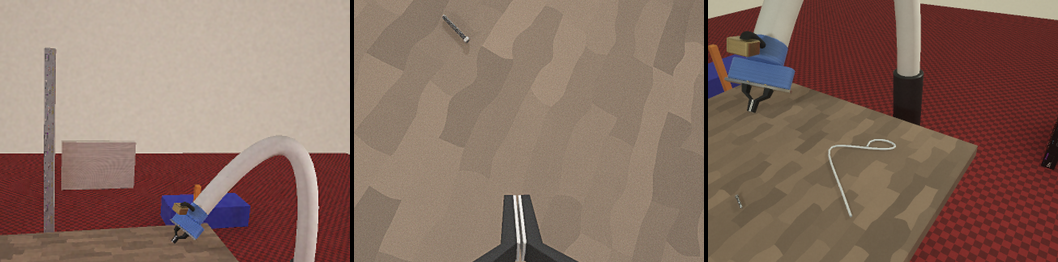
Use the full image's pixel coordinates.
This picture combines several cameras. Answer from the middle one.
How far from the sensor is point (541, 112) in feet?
0.74

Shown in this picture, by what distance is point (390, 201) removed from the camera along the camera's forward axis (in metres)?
0.18

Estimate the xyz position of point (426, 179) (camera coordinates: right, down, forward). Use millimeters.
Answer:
(-79, 37, 186)

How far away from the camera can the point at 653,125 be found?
0.26 metres

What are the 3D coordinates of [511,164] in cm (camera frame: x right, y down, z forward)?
(-1.5, 2.7, 20.8)

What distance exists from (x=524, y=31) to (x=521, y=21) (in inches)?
0.41

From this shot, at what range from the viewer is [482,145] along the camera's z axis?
0.20 metres

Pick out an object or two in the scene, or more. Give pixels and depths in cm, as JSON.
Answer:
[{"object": "bolt", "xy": [456, 29], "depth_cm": 21.1}]

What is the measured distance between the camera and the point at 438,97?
20.0cm

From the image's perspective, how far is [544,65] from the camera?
0.23 m

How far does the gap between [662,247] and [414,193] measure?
0.694ft

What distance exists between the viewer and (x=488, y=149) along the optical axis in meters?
0.20

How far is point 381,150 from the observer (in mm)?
180
